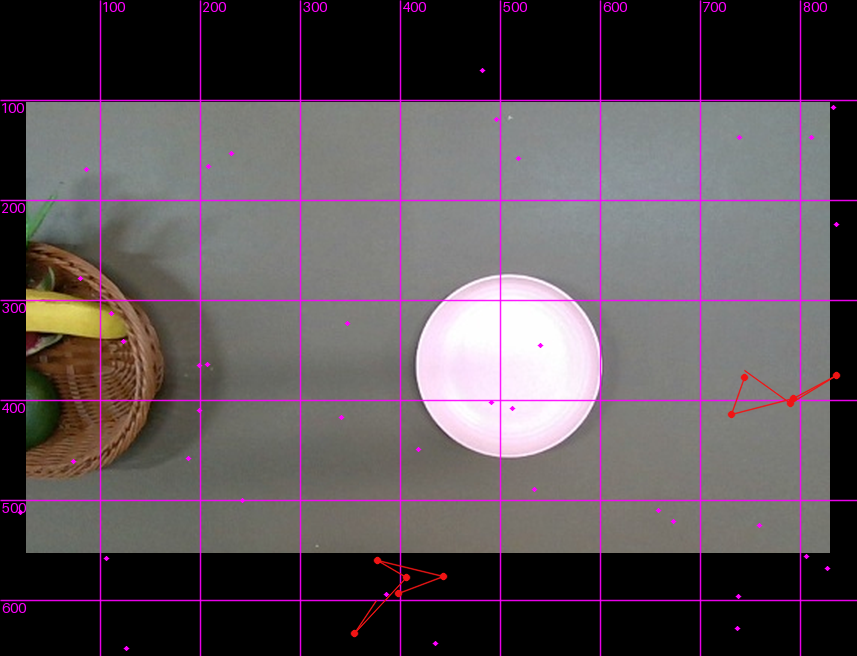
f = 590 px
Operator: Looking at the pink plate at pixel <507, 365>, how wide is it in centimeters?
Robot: 19.7 cm.
